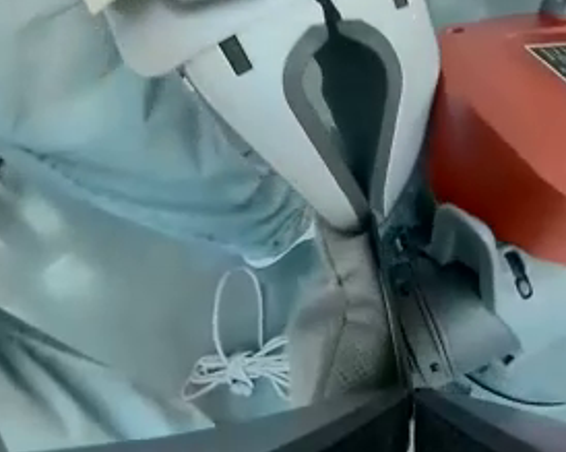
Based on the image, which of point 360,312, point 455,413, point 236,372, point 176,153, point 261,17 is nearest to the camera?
point 455,413

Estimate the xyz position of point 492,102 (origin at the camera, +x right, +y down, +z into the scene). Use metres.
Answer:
(0.082, -0.054, 0.104)

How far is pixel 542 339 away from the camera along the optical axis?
0.338 feet

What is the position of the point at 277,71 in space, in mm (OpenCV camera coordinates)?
(-4, -54, 108)

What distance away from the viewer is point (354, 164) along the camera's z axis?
0.498 ft

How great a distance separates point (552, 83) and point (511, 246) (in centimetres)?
7.9

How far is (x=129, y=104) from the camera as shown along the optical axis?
312mm

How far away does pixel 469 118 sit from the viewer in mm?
109

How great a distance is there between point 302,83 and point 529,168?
9.0 cm

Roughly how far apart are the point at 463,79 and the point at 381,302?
0.11 metres

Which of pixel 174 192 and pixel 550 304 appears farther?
pixel 174 192

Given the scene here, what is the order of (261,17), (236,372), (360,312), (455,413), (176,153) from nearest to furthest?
1. (455,413)
2. (261,17)
3. (360,312)
4. (176,153)
5. (236,372)

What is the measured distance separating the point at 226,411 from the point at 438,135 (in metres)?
0.50

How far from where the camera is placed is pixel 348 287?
0.441 feet

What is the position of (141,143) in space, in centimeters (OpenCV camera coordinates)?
(-15.0, -8.3, 33.8)

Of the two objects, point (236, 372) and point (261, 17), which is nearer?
point (261, 17)

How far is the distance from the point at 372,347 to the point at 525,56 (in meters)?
0.16

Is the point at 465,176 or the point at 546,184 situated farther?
the point at 465,176

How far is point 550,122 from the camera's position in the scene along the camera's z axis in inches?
3.41

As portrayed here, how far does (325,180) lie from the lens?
132 millimetres

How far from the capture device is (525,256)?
100mm

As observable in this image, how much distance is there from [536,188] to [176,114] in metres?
0.35

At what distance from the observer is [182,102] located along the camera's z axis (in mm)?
349
